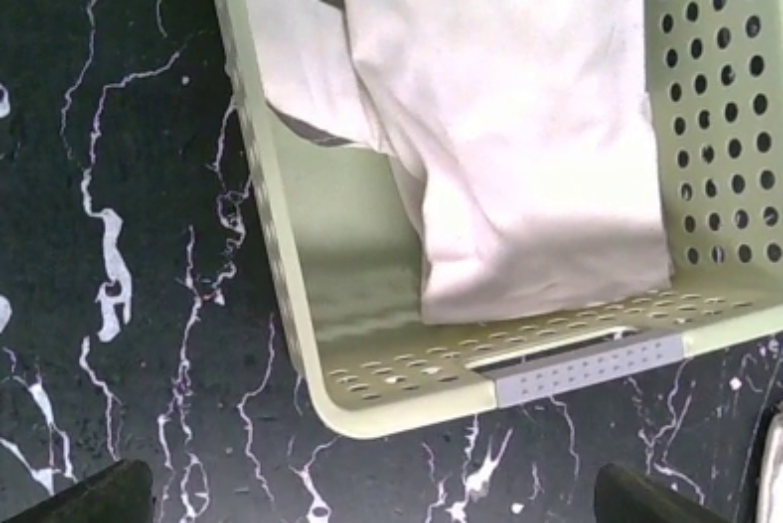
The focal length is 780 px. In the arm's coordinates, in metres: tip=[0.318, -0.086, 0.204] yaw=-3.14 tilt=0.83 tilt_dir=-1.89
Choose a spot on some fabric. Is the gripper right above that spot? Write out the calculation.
Fabric: pixel (481, 54)
Going straight down, the gripper lands at: (230, 382)
Gap right in the image ~ 0.102 m
Gap up in the image ~ 0.137 m
Image right, in the arm's axes = (cos(yaw), sin(yaw)) = (cos(-3.14), sin(-3.14)) = (-1.000, -0.002)
Image up, in the arm's axes = (-sin(yaw), cos(yaw)) = (0.002, -1.000)
Move = gap right * image right + gap up * image up = 0.102 * (-1.000, -0.002) + 0.137 * (0.002, -1.000) = (-0.102, -0.137) m
New position = tip + move = (0.318, -0.086) + (-0.102, -0.137) = (0.216, -0.223) m
Length of the move = sqrt((-0.102)**2 + (-0.137)**2) = 0.171 m
Lined up (within 0.02 m)? 0.171 >= 0.02, so no
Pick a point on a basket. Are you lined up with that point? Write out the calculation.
Basket: pixel (384, 372)
Going straight down, the gripper lands at: (230, 382)
Gap right in the image ~ 0.055 m
Gap up in the image ~ 0.006 m
Image right, in the arm's axes = (cos(yaw), sin(yaw)) = (cos(-3.14), sin(-3.14)) = (-1.000, -0.002)
Image up, in the arm's axes = (-sin(yaw), cos(yaw)) = (0.002, -1.000)
Move = gap right * image right + gap up * image up = 0.055 * (-1.000, -0.002) + 0.006 * (0.002, -1.000) = (-0.055, -0.006) m
New position = tip + move = (0.318, -0.086) + (-0.055, -0.006) = (0.263, -0.092) m
Length of the move = sqrt((-0.055)**2 + (-0.006)**2) = 0.055 m
Lined up (within 0.02 m)? 0.055 >= 0.02, so no
